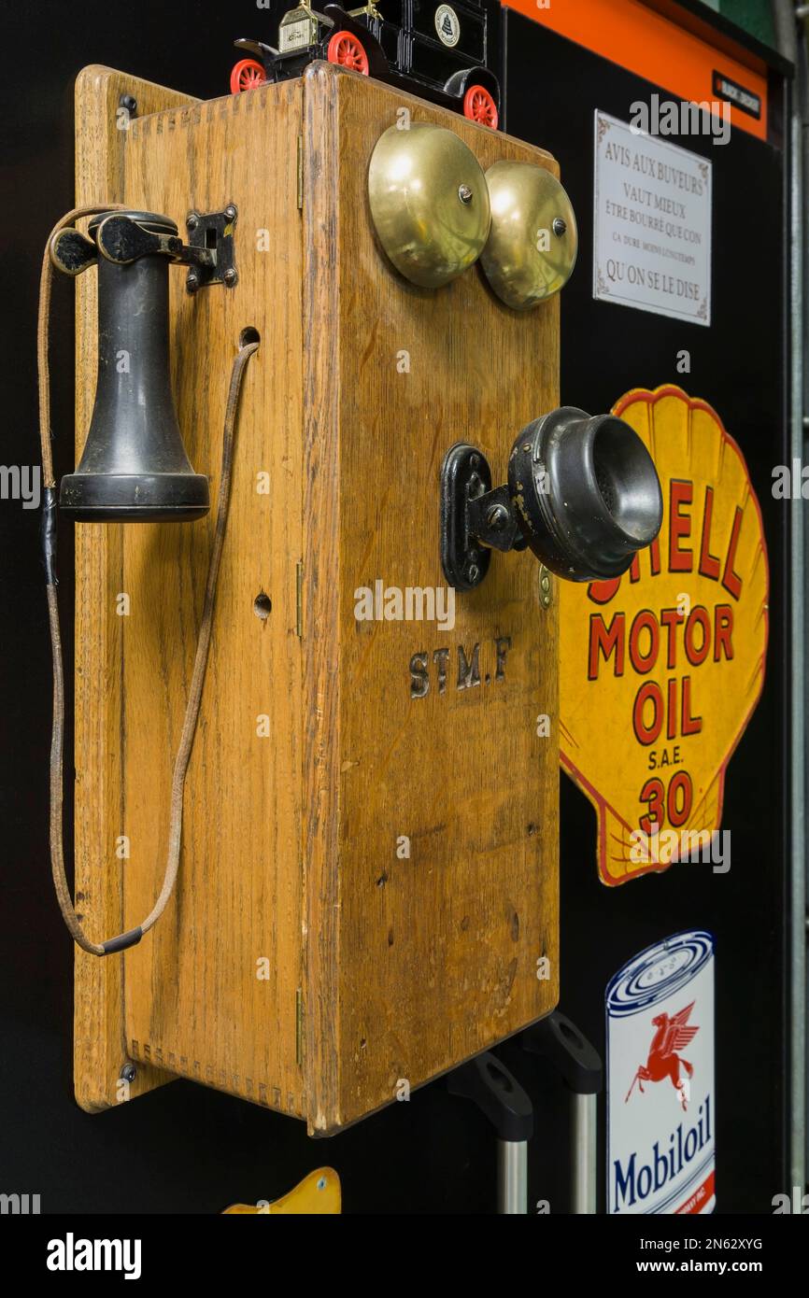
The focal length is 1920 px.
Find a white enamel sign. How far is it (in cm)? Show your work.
Position in the image: (661, 1080)
Endpoints: (659, 1210), (666, 940)
Size in pixels = √((666 - 659)² + (1210 - 940)²) = 270 px
Actual size ≈ 20.1 cm
Distance = focal length · actual size / size in pixels = 1920 · 20.1 / 270 = 142.9 cm
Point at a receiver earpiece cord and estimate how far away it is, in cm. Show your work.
Position in the image: (57, 639)
Endpoints: (115, 203), (125, 945)
Size in pixels = √((125 - 115)² + (945 - 203)²) = 742 px
Actual size ≈ 34.1 cm
Distance = focal length · actual size / size in pixels = 1920 · 34.1 / 742 = 88.2 cm
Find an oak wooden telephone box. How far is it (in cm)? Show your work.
Position in the image: (302, 687)
Endpoints: (309, 72), (317, 1131)
Size in pixels = √((317 - 309)² + (1131 - 72)²) = 1059 px
Actual size ≈ 48.9 cm
Distance = focal length · actual size / size in pixels = 1920 · 48.9 / 1059 = 88.7 cm
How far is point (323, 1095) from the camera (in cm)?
85.0
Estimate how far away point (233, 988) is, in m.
0.882
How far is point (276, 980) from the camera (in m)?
0.866
